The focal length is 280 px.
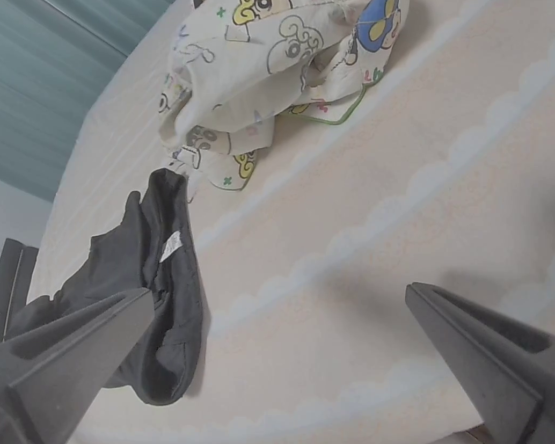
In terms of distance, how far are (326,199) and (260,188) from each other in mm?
64

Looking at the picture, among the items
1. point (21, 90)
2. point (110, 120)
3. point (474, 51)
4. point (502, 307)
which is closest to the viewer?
point (502, 307)

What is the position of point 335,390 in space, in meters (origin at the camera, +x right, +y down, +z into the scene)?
(0.030, 0.090, 0.141)

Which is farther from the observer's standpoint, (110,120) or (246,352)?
(110,120)

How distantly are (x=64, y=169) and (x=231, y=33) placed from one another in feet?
8.190

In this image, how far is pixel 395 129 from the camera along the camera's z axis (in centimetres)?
15.8

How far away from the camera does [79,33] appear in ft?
3.745

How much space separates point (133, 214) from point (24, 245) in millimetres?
2390

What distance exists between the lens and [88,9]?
1049mm

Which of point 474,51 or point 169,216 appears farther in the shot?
point 169,216

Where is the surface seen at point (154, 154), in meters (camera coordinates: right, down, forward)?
(-0.185, -0.094, 0.385)

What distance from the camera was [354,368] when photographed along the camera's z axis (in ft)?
0.451

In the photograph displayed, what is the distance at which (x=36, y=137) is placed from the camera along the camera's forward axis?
1605mm

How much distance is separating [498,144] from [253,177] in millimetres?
177

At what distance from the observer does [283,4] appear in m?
0.139

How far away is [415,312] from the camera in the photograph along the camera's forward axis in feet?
0.323

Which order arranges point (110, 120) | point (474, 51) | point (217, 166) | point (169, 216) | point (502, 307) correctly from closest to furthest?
point (502, 307) → point (474, 51) → point (217, 166) → point (169, 216) → point (110, 120)

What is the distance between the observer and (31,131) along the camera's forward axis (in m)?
1.557

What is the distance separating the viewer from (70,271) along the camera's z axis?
1.629 feet

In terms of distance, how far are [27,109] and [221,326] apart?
2.232 m

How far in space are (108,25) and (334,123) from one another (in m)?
1.736

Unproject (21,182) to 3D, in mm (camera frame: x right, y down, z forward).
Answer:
(-2203, -214, 1858)

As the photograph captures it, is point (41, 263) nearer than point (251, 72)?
No
